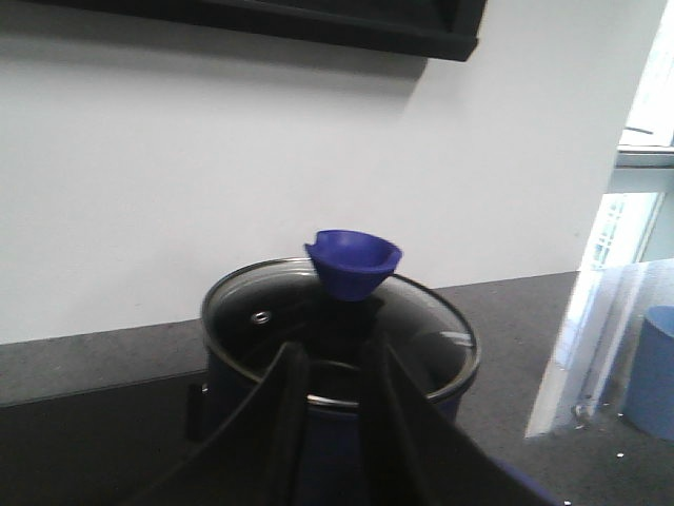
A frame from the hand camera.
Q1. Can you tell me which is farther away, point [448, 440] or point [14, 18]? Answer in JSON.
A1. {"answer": "point [14, 18]"}

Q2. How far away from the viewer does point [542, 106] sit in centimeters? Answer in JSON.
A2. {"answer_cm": 68.1}

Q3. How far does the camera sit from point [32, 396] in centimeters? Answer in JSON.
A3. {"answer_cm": 43.3}

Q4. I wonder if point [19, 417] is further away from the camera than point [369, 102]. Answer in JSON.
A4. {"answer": false}

